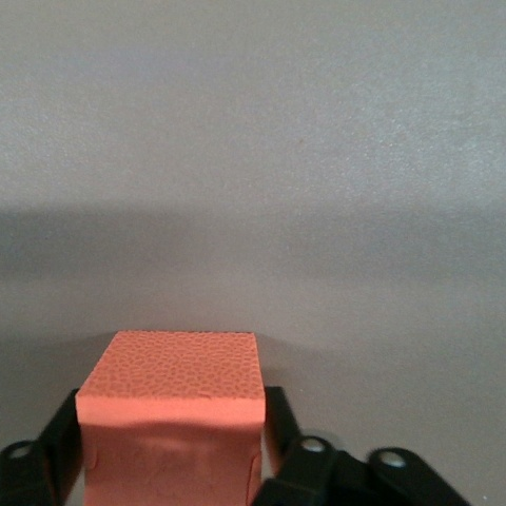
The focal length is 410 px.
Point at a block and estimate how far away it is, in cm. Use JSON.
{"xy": [171, 403], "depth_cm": 12.3}
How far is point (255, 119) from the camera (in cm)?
15.5
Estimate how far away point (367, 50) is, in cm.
15.0
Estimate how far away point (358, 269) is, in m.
0.162
